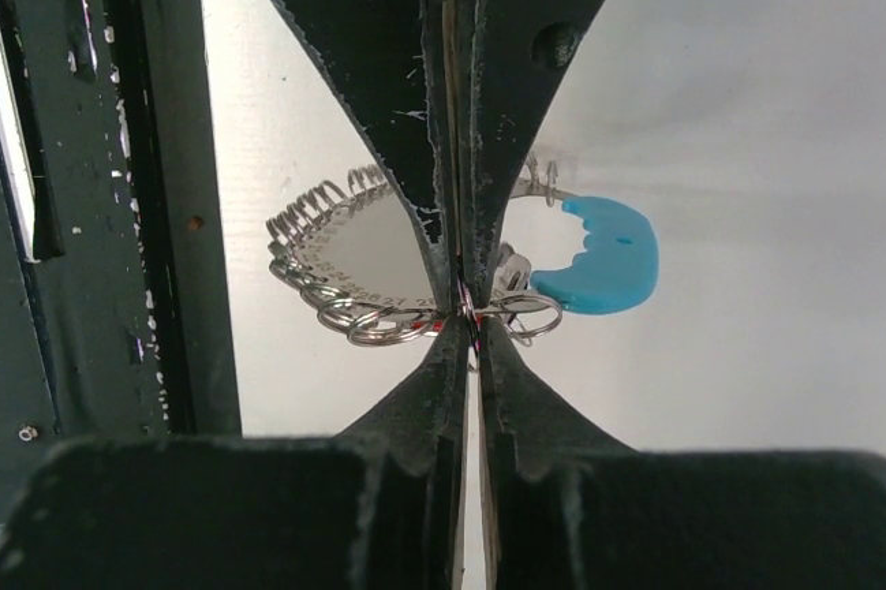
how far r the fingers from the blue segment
around 52 millimetres
